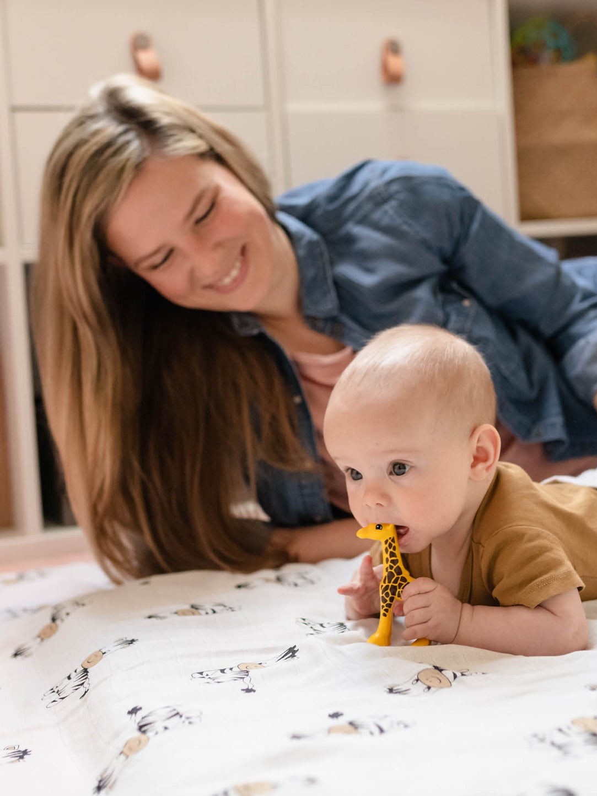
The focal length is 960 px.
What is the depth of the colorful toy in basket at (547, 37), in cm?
217.4
